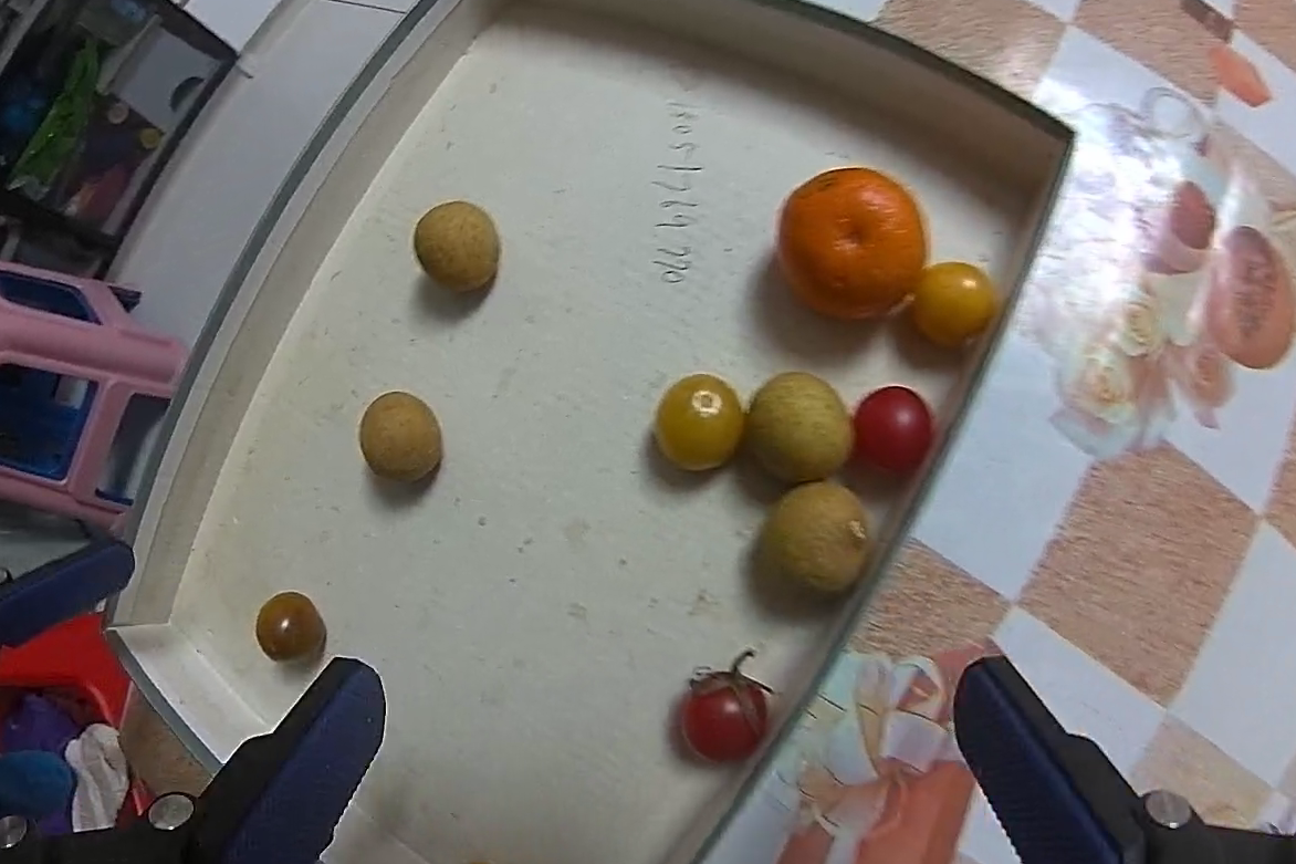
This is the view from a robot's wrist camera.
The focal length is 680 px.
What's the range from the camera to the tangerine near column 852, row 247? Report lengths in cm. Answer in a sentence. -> Relative to the camera, the tangerine near column 852, row 247 sits at a depth of 15.0cm.
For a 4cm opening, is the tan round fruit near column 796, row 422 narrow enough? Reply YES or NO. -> YES
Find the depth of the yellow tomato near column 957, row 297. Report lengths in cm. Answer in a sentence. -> The camera is separated from the yellow tomato near column 957, row 297 by 15.7cm.
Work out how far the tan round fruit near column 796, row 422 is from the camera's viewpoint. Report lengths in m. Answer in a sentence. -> The depth of the tan round fruit near column 796, row 422 is 0.158m.
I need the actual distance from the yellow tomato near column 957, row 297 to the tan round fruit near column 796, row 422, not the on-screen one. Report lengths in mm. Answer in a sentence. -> A straight line from the yellow tomato near column 957, row 297 to the tan round fruit near column 796, row 422 would be 54mm long.
